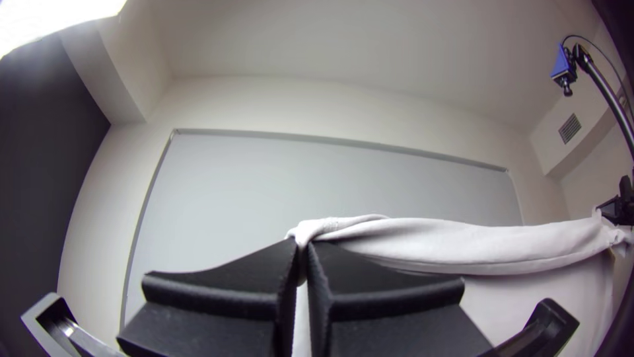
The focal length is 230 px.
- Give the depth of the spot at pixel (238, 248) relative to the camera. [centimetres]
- 72.6 centimetres
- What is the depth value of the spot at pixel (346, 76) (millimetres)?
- 1049 millimetres
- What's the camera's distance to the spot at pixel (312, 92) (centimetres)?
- 105.5 centimetres
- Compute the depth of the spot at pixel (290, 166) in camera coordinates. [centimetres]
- 87.5 centimetres
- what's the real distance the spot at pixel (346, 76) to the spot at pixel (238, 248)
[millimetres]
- 929 millimetres
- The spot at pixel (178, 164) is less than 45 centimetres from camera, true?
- no
